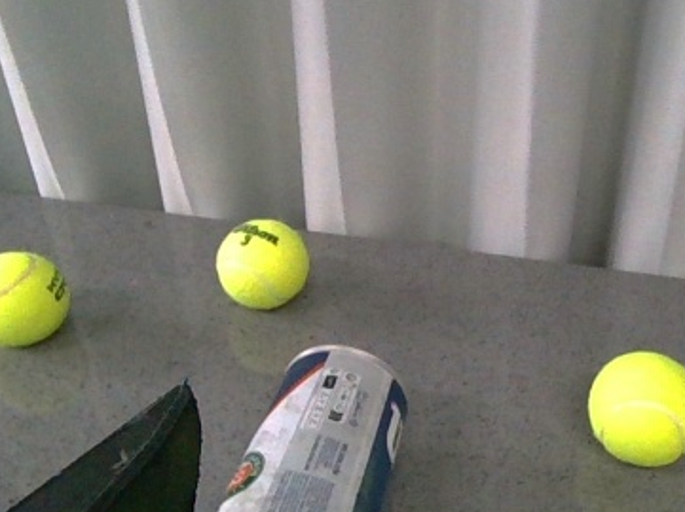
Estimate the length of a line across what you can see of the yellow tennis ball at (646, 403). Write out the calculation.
Physical span ~ 6.5 cm
Edges: (646, 353), (646, 465)
Apparent span = 465 - 353 = 112 px
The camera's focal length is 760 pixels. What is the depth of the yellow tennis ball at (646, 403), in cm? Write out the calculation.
Distance = focal length * physical span / apparent span = 760 * 6.5 / 112 = 44.1 cm
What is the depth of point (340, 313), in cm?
59.4
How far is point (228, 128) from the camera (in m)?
0.682
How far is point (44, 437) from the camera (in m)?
0.473
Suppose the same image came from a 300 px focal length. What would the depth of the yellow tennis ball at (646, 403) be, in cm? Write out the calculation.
Distance = focal length * physical span / apparent span = 300 * 6.5 / 112 = 17.4 cm
